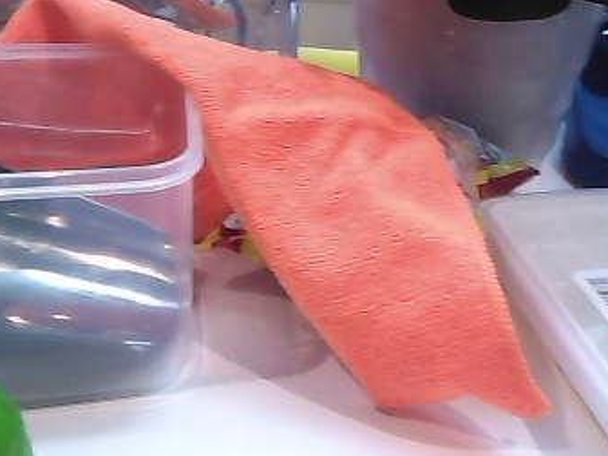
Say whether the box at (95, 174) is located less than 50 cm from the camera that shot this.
Yep.

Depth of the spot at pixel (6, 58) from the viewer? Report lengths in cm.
39.6 cm.

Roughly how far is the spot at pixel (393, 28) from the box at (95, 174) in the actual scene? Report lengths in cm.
21.9 cm.

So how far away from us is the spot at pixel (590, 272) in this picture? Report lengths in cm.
37.0 cm.

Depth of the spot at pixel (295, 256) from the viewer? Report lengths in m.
0.322 m.

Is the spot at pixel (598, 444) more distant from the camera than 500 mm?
Nope.

